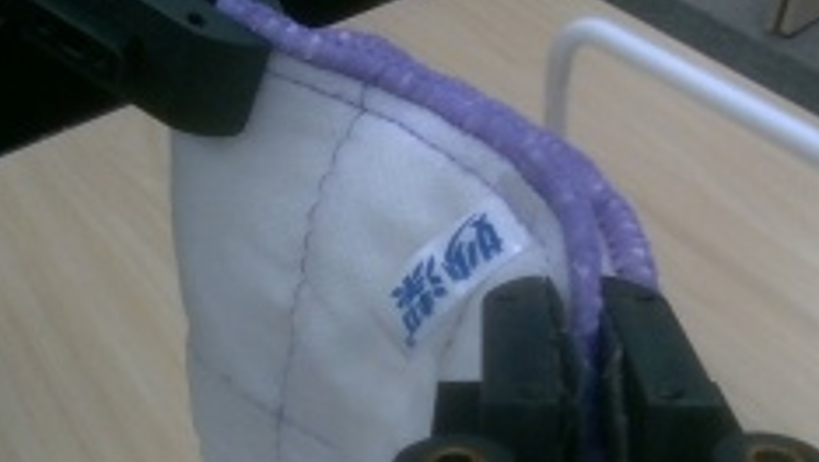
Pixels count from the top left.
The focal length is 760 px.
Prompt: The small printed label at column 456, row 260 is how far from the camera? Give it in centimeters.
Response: Approximately 11.0 centimeters.

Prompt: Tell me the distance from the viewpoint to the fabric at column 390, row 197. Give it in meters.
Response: The fabric at column 390, row 197 sits about 0.117 meters away.

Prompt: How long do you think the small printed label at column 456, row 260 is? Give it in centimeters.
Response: 2.4 centimeters.

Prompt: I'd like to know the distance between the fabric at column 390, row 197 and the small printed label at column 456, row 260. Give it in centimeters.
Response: About 1.6 centimeters apart.

